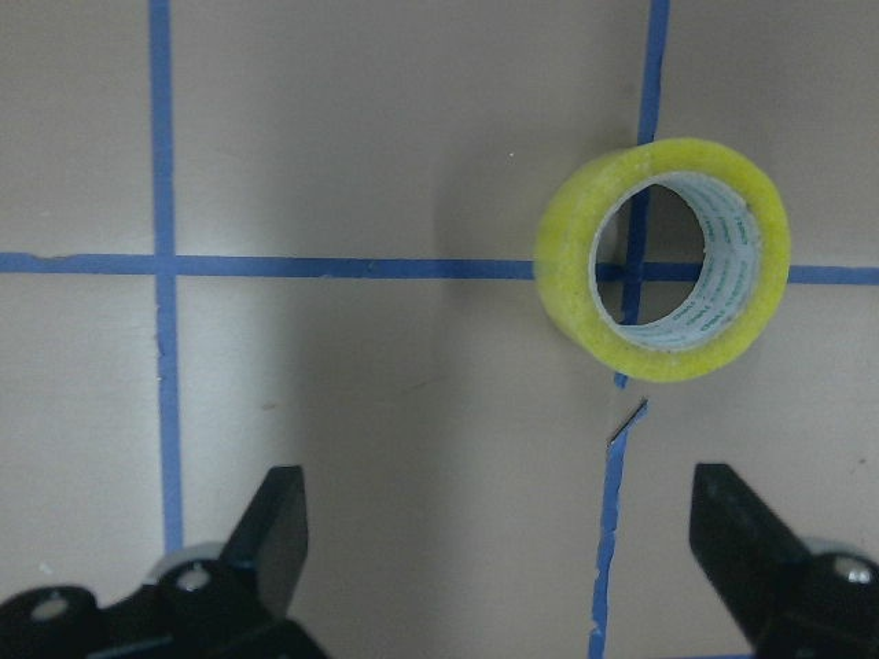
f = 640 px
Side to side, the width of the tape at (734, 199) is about 4.6 in.
